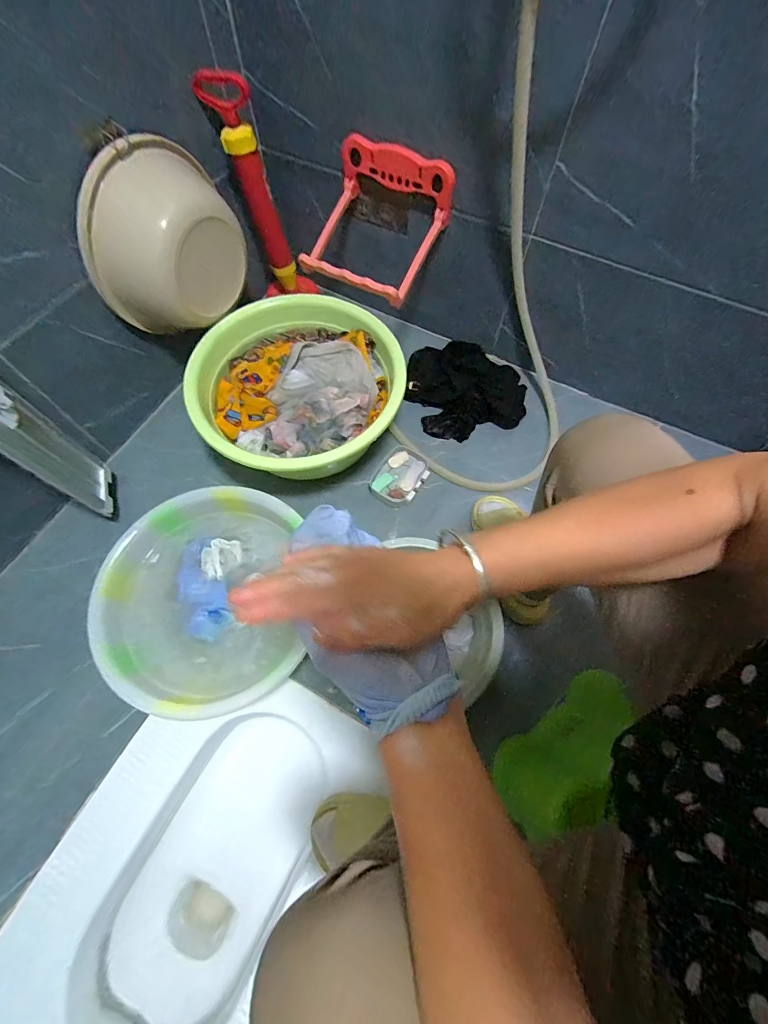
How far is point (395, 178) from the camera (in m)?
0.663
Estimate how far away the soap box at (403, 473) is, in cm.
81.9
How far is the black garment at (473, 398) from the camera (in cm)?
88.7
